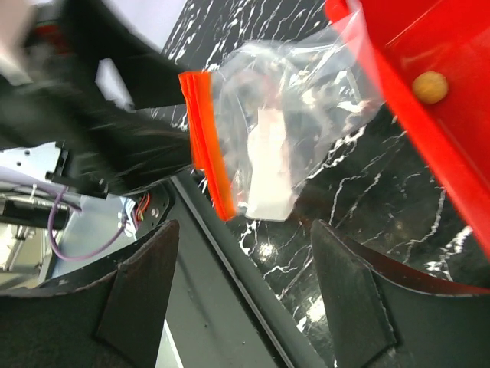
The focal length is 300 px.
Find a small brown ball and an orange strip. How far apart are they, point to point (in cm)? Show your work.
Small brown ball: pixel (429, 87), depth: about 21.9 cm
Orange strip: pixel (194, 82), depth: about 16.0 cm
Offset across the image: about 16.4 cm
Depth offset = 21.9 - 16.0 = 5.9 cm
Straight-line distance = sqrt(offset across the image^2 + depth offset^2) = sqrt(16.4^2 + 5.9^2) = 17.4 cm
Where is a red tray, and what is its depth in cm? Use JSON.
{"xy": [419, 36], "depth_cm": 25.4}
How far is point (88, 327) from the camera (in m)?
0.063
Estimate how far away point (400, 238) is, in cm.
23.1
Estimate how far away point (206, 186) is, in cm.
42.3
